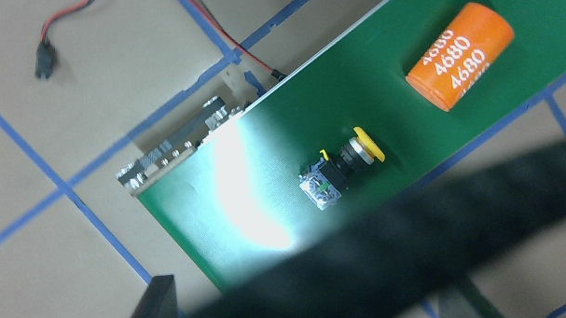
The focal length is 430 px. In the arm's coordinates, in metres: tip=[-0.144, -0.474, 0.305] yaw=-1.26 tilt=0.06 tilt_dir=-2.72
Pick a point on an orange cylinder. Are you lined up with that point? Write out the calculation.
Orange cylinder: at (477, 34)
Going straight down, the gripper lands at: (283, 143)
Gap right in the image ≈ 0.158 m
Gap up in the image ≈ 0.092 m
Image right, in the arm's axes = (cos(yaw), sin(yaw)) = (cos(-1.26), sin(-1.26)) = (0.306, -0.952)
Image up, in the arm's axes = (-sin(yaw), cos(yaw)) = (0.952, 0.306)
Move = gap right × image right + gap up × image up = 0.158 × (0.306, -0.952) + 0.092 × (0.952, 0.306) = (0.136, -0.122) m
New position = tip + move = (-0.144, -0.474) + (0.136, -0.122) = (-0.008, -0.596) m
Distance to move = √(0.136² + (-0.122)²) = 0.183 m
Lined up (within 0.02 m)? 0.183 ≥ 0.02, so no
